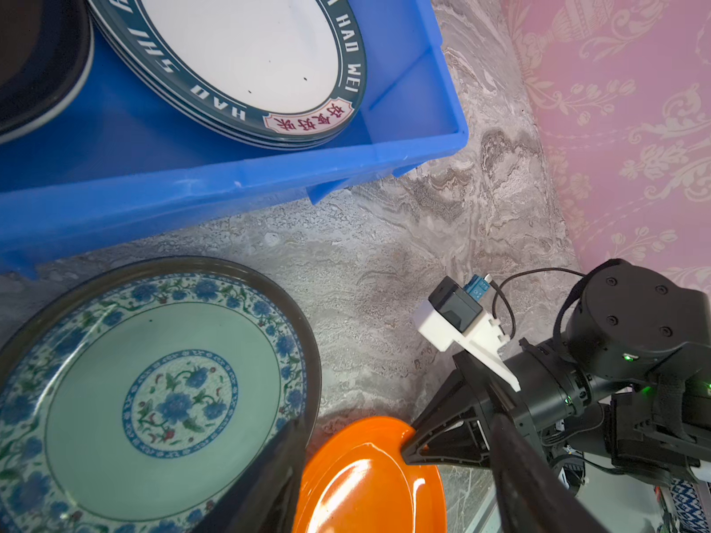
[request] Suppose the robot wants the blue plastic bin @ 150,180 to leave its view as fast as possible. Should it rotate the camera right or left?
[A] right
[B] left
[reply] A
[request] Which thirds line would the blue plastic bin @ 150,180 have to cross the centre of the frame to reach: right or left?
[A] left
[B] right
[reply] B
